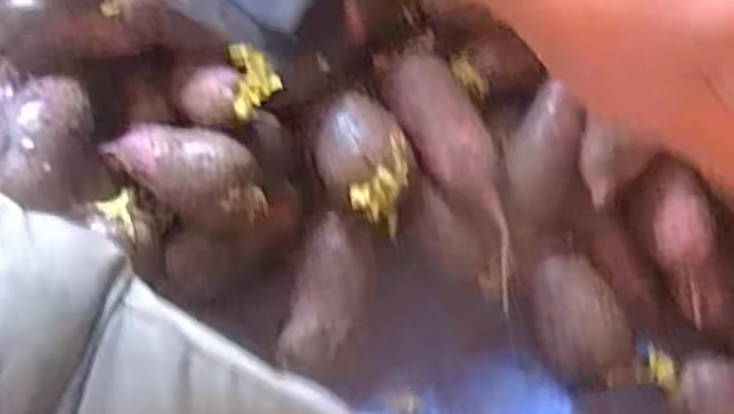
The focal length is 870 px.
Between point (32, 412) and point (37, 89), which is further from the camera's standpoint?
point (37, 89)

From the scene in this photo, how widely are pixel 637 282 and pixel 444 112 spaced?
0.745ft

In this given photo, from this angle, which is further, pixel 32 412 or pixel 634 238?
pixel 634 238

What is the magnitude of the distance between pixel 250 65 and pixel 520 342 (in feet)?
1.12

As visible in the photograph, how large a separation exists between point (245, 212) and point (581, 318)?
311 millimetres

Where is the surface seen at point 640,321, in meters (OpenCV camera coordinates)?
(0.242, 0.101, 0.777)

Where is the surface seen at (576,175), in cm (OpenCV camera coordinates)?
(18.1, -2.8, 75.1)

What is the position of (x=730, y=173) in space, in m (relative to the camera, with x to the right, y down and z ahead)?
(0.112, -0.010, 0.269)

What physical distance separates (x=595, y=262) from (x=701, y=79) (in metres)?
0.53

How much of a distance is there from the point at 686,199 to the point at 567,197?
9.8 centimetres

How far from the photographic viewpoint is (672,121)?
26.4 cm

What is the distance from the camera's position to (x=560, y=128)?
0.76 metres

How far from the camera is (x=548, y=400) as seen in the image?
784 millimetres

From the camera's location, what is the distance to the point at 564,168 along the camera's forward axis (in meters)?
0.76

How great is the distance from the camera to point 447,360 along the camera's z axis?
2.629 feet

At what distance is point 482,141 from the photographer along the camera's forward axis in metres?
0.74

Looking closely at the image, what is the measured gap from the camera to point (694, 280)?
749mm

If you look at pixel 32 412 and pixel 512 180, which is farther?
pixel 512 180

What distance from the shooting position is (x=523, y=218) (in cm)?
77.1

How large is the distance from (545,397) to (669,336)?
12.1 centimetres

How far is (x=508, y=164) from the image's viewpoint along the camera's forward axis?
0.77 meters
